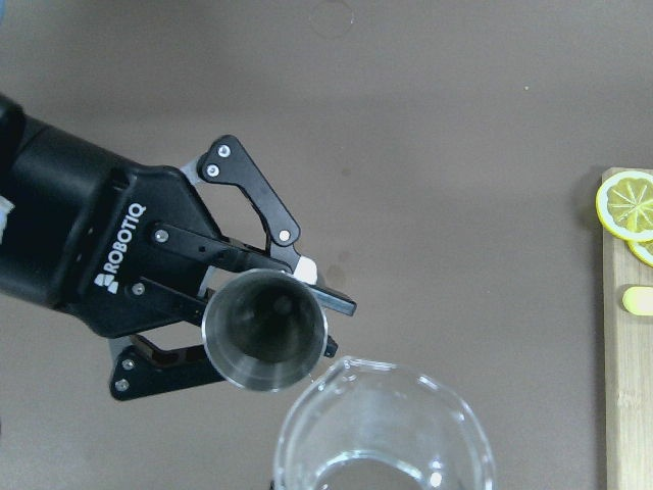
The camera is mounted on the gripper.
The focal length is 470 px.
Prompt: I want to know how far pixel <82, 393> is from the camera. [cm] Answer in JSON.
Response: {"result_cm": 39.6}

Prompt: Next, the distance between pixel <283, 135> and pixel <22, 425>. [cm] Answer in JSON.
Response: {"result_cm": 33.2}

Prompt: What's the range from the camera to pixel <283, 135> (cm)? Answer in JSON.
Response: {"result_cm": 42.6}

Prompt: how far between pixel <89, 39> and pixel <336, 315>
[cm] Answer in JSON.
Response: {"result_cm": 35.7}

Prompt: which one closer to camera, pixel <38, 262> or pixel <267, 290>? Answer in JSON.
Response: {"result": "pixel <38, 262>"}

Prompt: farther from camera: pixel <336, 315> or pixel <89, 39>? Answer in JSON.
Response: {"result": "pixel <89, 39>"}

Prompt: Estimate how far from the lens pixel <22, 425> is. [cm] Answer in JSON.
Response: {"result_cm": 39.4}

